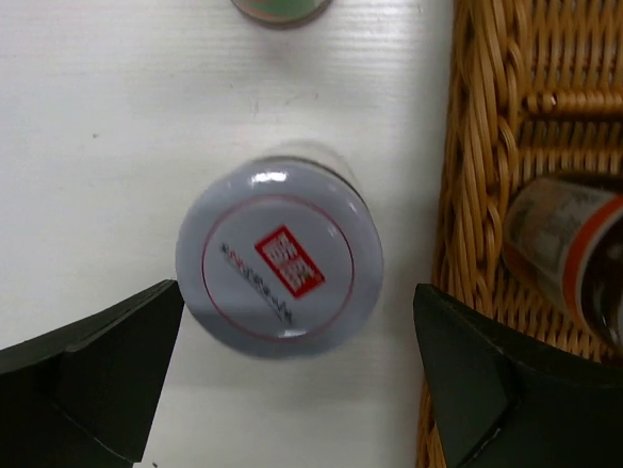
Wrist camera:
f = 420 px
Point (97, 87) has a depth from the camera of 20.2 cm.
Point (60, 203) is at a depth of 21.7 cm.
The z-distance from the camera to point (427, 227) is 21.4 cm.
The range from the camera to point (594, 214) is 14.2 cm.
The camera is separated from point (117, 337) by 10.1 cm.
For point (208, 158) versus point (473, 222), the deeper object is point (208, 158).
A straight line from point (208, 158) to point (97, 87) would be 6.2 cm long.
